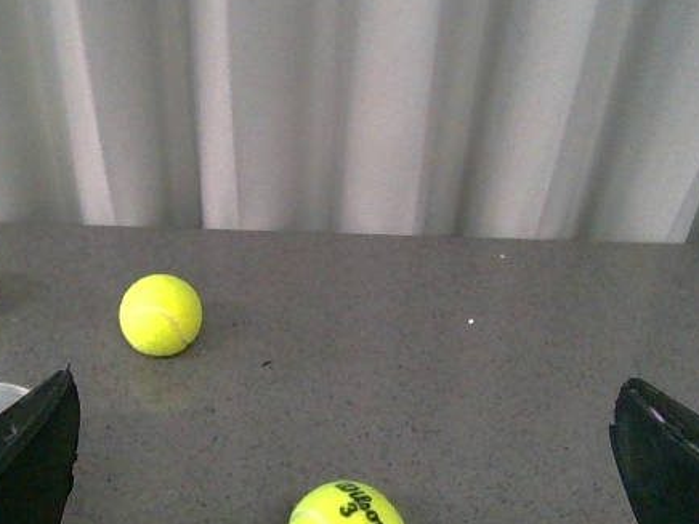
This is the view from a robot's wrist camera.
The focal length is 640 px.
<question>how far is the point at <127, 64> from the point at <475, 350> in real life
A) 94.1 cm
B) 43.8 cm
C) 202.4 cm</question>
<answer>B) 43.8 cm</answer>
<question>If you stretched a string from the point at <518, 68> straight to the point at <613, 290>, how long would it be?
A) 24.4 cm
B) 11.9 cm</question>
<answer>A) 24.4 cm</answer>
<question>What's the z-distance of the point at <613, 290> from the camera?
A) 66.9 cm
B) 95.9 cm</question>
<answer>A) 66.9 cm</answer>
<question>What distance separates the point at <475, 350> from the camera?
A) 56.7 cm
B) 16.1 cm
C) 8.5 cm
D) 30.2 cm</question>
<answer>A) 56.7 cm</answer>
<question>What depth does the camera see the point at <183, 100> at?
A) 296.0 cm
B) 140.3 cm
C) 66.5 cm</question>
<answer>C) 66.5 cm</answer>
